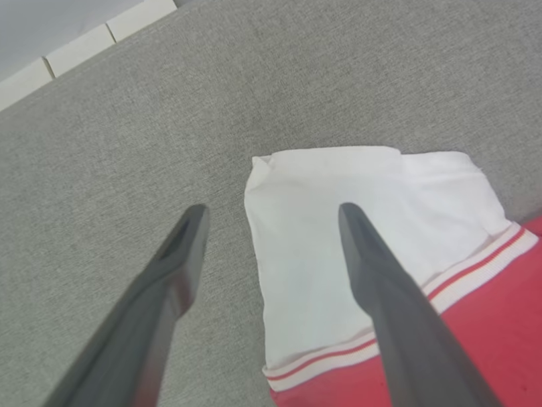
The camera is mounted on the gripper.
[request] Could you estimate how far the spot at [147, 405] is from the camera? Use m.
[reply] 0.072 metres.
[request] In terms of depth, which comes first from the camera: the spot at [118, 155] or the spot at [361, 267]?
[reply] The spot at [361, 267].
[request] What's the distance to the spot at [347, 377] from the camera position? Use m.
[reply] 0.188 metres.
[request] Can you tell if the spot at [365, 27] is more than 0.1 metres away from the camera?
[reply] Yes.
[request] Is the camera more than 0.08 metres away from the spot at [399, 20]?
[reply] Yes.
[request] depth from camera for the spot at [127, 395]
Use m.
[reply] 0.064 metres.
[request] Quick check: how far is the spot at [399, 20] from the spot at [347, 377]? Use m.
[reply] 0.214 metres.
